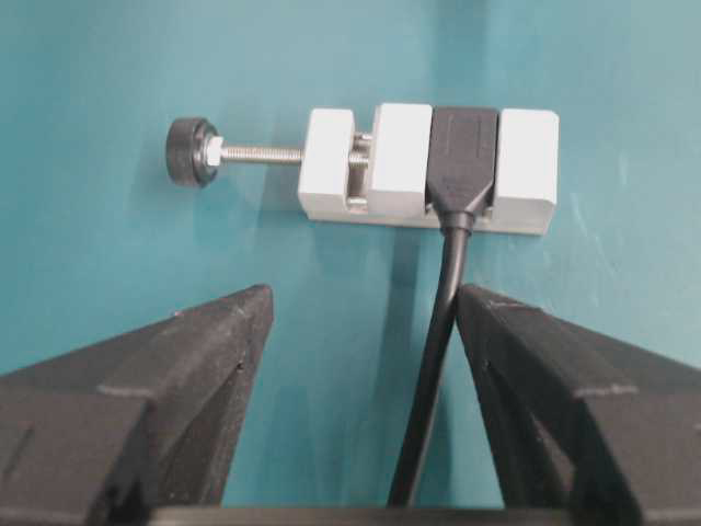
**Quick one: depth of the white block at pixel (402, 125), in cm?**
17.2 cm

**Compute the real length of the white block at pixel (402, 125). (Unit: cm)**
2.8 cm

**Please work out how wide the white block at pixel (402, 125) is. (Unit: cm)**
1.4 cm

